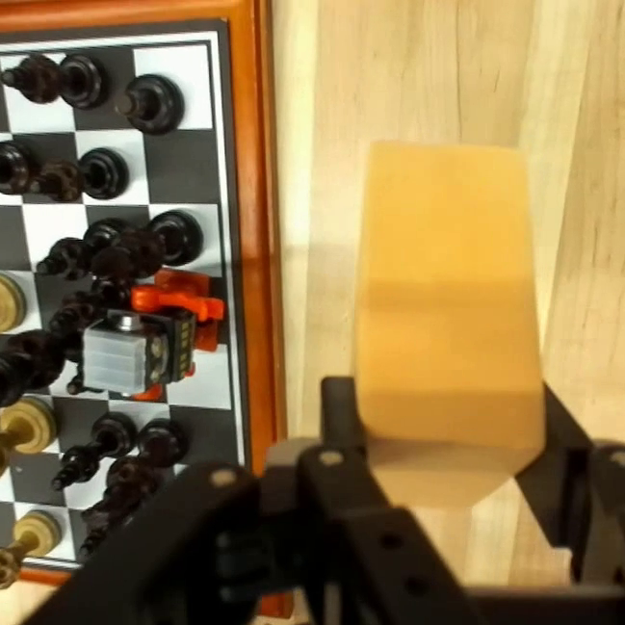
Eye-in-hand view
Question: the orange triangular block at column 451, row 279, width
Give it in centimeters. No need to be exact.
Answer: 4

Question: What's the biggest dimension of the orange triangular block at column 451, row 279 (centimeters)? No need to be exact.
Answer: 9

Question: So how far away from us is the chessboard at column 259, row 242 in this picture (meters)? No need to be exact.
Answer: 0.39

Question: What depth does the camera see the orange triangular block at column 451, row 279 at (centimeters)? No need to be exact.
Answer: 16

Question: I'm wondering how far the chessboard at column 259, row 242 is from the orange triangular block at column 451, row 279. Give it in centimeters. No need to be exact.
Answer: 24

